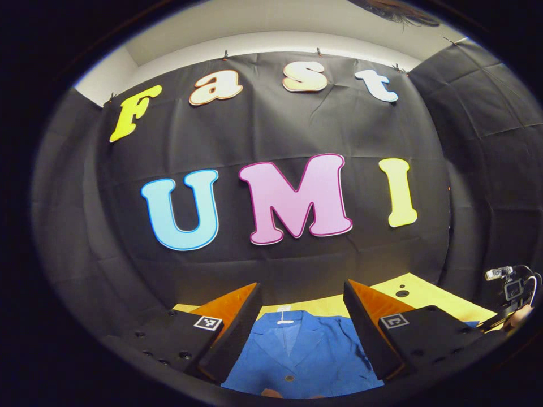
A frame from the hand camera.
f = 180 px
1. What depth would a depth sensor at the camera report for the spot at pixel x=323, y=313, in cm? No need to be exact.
approximately 54 cm
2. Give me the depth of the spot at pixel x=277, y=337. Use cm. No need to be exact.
approximately 44 cm
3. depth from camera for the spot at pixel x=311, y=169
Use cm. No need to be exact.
approximately 64 cm
